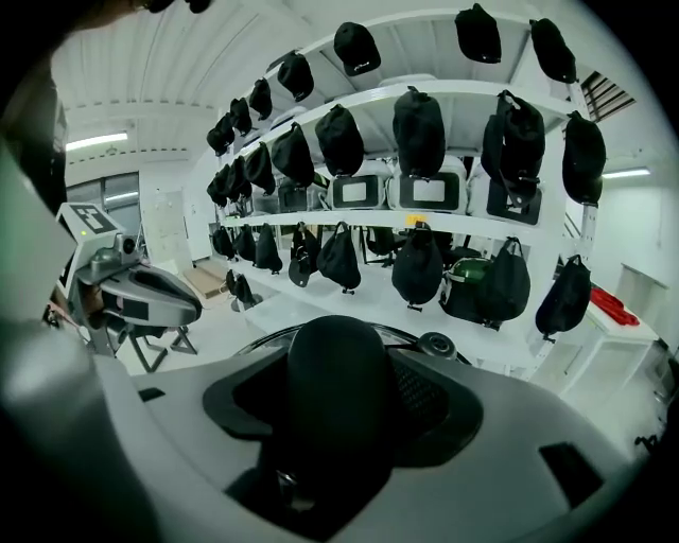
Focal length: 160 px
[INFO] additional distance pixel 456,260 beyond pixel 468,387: 120.9 centimetres
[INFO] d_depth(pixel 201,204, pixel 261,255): 196.3 centimetres
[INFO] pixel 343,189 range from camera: 72.8 centimetres
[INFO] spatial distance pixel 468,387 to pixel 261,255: 87.4 centimetres
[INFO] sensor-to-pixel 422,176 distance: 38.2 centimetres
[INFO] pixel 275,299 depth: 160.9 centimetres
